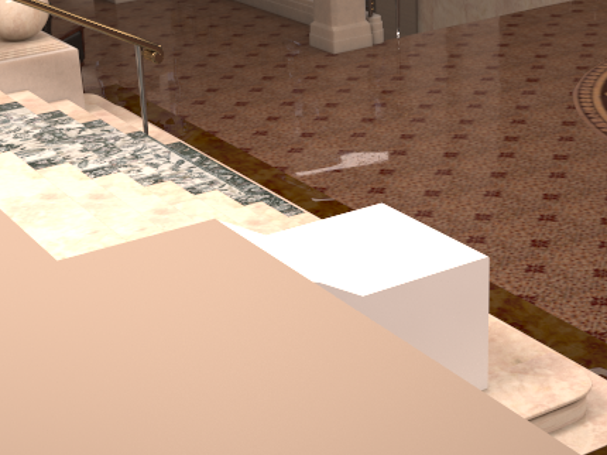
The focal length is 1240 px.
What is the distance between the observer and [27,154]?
23.1ft

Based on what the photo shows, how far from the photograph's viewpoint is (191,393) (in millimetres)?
4183

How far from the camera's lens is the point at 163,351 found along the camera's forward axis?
4.48m

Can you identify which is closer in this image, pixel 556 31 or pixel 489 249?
pixel 489 249

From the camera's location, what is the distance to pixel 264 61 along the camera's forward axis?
1185cm

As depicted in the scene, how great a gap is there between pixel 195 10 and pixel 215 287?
9.51 m

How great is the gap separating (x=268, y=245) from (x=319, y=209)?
2.78 meters

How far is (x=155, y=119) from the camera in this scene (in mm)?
10334

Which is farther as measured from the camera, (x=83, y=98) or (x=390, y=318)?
(x=83, y=98)

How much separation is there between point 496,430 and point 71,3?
1185 centimetres

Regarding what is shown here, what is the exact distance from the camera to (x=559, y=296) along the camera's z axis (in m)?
6.92

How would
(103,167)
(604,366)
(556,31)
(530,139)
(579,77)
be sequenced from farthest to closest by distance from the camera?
(556,31) > (579,77) > (530,139) > (103,167) > (604,366)

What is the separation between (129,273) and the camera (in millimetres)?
5122

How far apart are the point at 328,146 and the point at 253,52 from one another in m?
2.98

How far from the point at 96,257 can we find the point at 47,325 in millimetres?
632

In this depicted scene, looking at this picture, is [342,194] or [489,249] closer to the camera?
[489,249]

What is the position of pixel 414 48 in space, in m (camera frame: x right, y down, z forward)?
(1.06, -1.70, 11.98)

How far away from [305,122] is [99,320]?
5.51 metres

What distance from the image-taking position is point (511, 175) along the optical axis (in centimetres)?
869

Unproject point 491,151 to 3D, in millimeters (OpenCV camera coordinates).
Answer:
(1375, -550, 9162)

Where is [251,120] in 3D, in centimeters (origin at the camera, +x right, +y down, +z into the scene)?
(-42, -87, 1016)

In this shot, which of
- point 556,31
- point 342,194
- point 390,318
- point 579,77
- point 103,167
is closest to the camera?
point 390,318

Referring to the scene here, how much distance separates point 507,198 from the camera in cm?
829
